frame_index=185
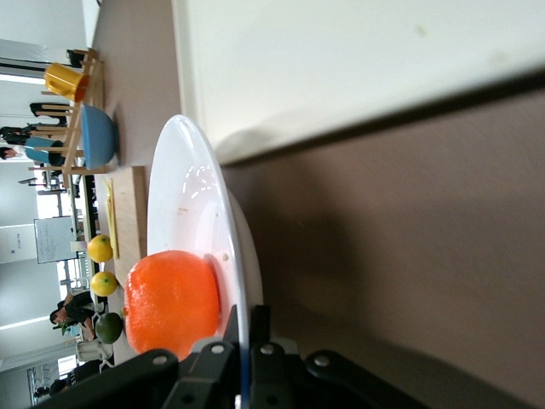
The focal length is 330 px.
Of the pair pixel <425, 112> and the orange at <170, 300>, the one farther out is the orange at <170, 300>.
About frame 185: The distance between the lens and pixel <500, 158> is 3.9 inches.
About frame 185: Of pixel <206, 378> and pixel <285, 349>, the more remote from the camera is pixel <285, 349>.
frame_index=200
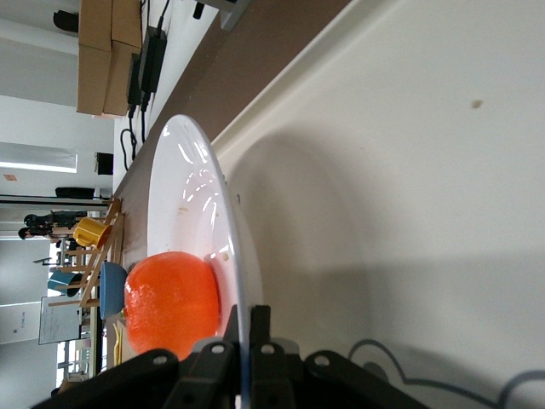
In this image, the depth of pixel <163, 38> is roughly 22.6 inches.
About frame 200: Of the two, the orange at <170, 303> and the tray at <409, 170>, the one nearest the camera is the tray.
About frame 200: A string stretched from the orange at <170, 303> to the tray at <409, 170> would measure 5.8 inches.
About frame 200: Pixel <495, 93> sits 4.2 inches from the camera.
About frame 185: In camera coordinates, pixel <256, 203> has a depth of 8.8 inches.
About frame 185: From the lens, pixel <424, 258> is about 4.9 inches away.
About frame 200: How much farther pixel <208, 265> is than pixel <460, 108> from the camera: 4.3 inches.
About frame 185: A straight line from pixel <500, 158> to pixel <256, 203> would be 5.9 inches long.
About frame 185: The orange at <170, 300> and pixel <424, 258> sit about 5.6 inches from each other.
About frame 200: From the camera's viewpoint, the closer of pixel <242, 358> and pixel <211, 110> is pixel <242, 358>.
